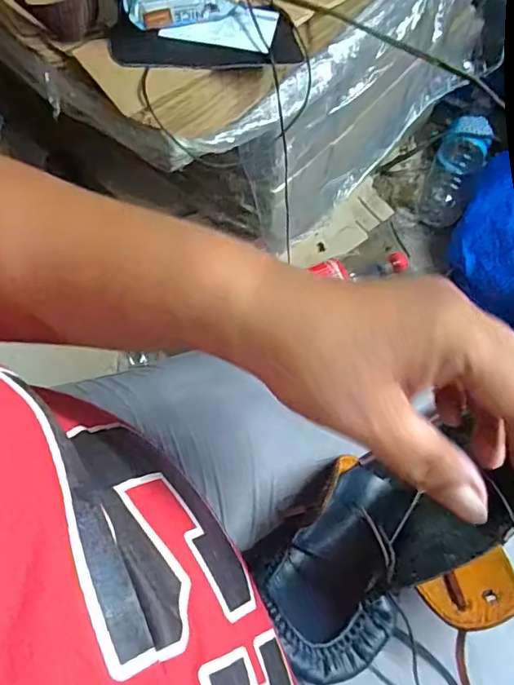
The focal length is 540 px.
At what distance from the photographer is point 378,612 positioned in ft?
0.99

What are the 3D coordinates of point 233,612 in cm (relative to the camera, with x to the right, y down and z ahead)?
(-1.0, 11.5, 23.0)

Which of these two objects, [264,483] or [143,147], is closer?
[264,483]

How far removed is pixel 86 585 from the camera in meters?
0.16

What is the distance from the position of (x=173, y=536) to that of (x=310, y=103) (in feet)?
1.28

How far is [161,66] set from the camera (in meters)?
0.43

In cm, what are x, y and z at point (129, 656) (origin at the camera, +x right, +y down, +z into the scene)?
(-3.7, 9.0, 15.5)

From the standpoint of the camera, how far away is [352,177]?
0.64m

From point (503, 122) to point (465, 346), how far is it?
89.7 cm

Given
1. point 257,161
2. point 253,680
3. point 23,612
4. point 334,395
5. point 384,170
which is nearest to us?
point 23,612

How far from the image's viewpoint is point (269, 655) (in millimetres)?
236

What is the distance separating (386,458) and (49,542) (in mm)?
118

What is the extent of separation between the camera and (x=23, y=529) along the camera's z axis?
15.0 cm

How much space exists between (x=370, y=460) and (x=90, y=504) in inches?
9.28

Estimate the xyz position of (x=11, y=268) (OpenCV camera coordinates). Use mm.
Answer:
(-102, -31, 225)

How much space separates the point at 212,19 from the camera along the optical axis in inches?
17.09

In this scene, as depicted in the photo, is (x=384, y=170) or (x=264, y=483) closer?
(x=264, y=483)

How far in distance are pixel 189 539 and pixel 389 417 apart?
0.357ft

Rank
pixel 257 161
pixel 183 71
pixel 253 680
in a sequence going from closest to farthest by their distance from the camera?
pixel 253 680 < pixel 183 71 < pixel 257 161

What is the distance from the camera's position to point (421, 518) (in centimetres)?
34.8

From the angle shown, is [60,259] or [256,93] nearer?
[60,259]

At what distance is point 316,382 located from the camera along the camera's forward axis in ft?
0.65

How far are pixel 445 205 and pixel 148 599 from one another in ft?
2.64
